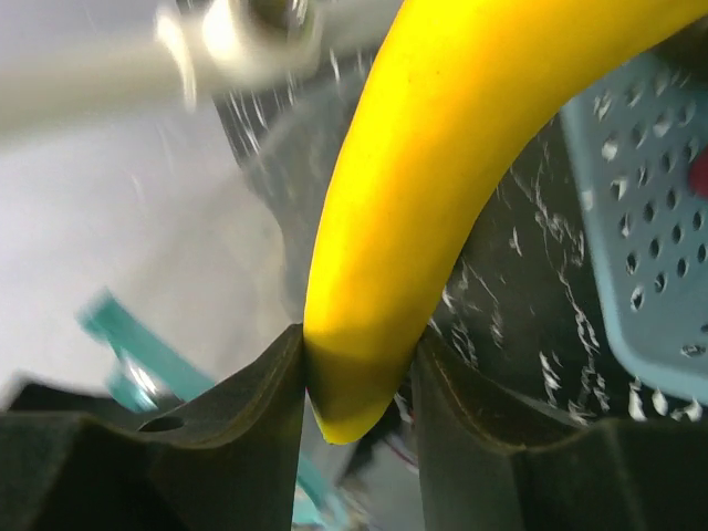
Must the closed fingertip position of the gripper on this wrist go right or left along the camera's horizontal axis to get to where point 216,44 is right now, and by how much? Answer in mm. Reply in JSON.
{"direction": "left", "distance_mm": 53}

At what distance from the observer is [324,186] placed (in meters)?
0.521

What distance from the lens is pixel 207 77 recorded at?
189 mm

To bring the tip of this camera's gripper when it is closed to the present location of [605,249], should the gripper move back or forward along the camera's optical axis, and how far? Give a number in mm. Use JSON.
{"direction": "forward", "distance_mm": 24}

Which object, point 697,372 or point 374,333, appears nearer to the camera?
point 374,333

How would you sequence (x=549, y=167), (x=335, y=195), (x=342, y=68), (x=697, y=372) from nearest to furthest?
(x=335, y=195) → (x=697, y=372) → (x=549, y=167) → (x=342, y=68)

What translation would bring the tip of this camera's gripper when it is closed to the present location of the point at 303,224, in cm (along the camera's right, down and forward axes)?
(-6.5, -7.3, 46.3)

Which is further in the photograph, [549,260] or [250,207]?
[250,207]

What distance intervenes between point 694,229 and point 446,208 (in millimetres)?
159

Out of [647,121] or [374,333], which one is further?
[647,121]

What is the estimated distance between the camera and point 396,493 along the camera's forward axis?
73.3 centimetres

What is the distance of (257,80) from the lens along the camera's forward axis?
19.2cm

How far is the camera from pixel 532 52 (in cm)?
7.4

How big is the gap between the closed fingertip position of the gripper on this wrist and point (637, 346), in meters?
0.109

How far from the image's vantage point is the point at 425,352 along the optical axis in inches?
4.50

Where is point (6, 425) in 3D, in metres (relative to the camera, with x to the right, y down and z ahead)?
(-0.024, 0.011, 0.033)

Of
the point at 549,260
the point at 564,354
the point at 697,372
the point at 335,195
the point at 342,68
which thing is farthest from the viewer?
the point at 342,68

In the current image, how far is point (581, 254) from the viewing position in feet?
0.918

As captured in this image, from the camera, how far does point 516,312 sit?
0.348 meters

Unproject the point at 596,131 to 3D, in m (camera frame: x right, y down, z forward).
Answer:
(0.085, -0.047, 0.165)

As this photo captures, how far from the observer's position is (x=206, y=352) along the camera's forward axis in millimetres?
771

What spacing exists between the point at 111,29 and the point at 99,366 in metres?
0.472

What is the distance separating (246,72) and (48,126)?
0.238ft

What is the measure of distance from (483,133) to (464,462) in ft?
0.182

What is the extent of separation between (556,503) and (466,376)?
5.5cm

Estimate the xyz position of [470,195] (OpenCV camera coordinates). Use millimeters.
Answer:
(24, -14, 97)
